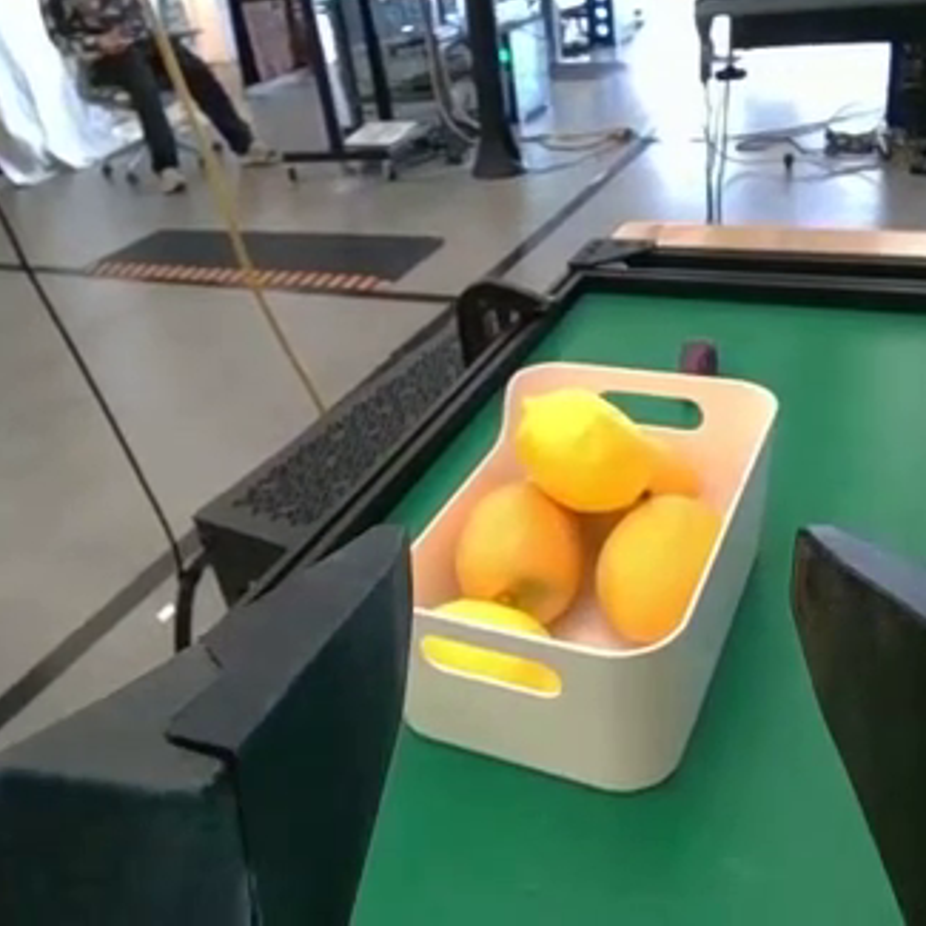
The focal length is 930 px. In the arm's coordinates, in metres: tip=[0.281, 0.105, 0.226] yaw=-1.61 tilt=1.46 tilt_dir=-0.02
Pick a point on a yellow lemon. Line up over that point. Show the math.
Yellow lemon: at (448, 653)
Spot straight below the gripper: below the picture
Error right in the picture: about -0.060 m
Error up in the picture: about 0.183 m
Picture right, in the arm's axes = (cos(yaw), sin(yaw)) = (cos(-1.61), sin(-1.61)) = (-0.039, -0.999)
Picture up, in the arm's axes = (-sin(yaw), cos(yaw)) = (0.999, -0.039)
Move = error right * picture right + error up * picture up = -0.060 * (-0.039, -0.999) + 0.183 * (0.999, -0.039) = (0.185, 0.053) m
Target = tip + move = (0.281, 0.105) + (0.185, 0.053) = (0.466, 0.158) m
Distance to move = sqrt(0.185^2 + 0.053^2) = 0.192 m
Lined up to begin with (within 0.02 m)? 0.192 >= 0.02, so no
